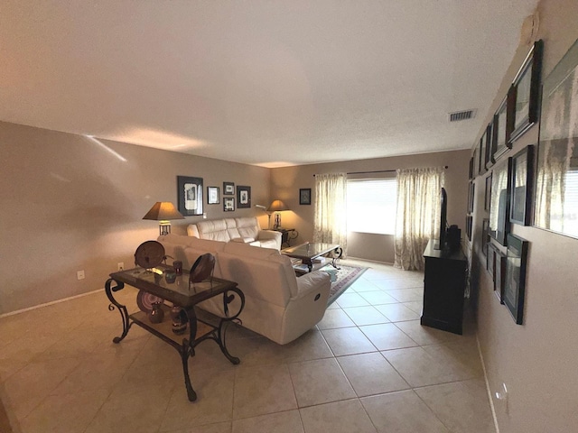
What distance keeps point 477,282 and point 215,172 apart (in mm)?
4848

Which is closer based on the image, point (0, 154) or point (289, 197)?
point (0, 154)

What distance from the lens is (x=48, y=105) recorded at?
2.24 meters

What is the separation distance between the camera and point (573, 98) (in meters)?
0.70

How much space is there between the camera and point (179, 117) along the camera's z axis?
257cm

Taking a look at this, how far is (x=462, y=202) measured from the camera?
434cm

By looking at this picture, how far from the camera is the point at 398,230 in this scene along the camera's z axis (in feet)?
16.0

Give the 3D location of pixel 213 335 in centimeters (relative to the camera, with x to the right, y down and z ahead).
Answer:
(-67, 106, 207)

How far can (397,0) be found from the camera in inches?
41.7

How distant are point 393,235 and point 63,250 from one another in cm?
568

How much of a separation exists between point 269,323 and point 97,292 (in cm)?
305

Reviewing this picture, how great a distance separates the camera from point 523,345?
1.09 meters

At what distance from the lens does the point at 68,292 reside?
3.24m

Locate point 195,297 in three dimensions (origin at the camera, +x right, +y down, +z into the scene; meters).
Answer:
(-0.69, 0.59, 1.71)

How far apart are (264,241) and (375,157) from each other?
311cm

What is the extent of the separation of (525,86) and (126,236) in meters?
4.75

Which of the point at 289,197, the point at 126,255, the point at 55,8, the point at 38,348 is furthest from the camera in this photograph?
the point at 289,197

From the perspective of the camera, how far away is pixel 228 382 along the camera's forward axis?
1.81 metres

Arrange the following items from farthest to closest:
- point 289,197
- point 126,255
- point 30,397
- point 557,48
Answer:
point 289,197, point 126,255, point 30,397, point 557,48

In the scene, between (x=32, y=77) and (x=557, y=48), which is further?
(x=32, y=77)

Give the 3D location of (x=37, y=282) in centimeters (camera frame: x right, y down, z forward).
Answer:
(-323, 85, 298)

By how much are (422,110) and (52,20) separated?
281cm

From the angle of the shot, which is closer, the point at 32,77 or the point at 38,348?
the point at 32,77
